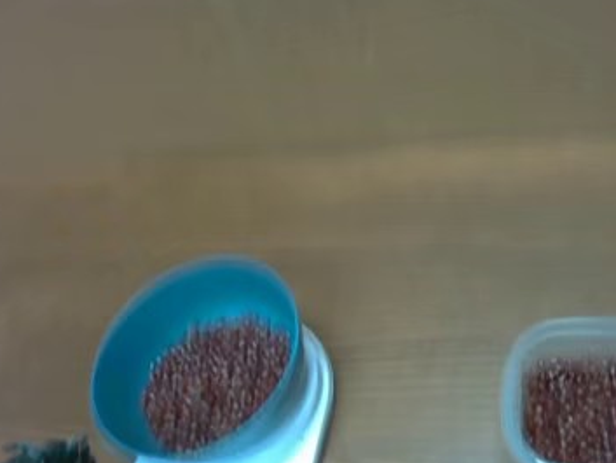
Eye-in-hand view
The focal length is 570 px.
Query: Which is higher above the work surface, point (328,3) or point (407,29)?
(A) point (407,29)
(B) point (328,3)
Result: B
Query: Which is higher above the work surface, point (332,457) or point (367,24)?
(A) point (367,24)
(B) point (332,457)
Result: A
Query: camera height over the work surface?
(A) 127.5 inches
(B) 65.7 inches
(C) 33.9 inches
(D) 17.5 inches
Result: D
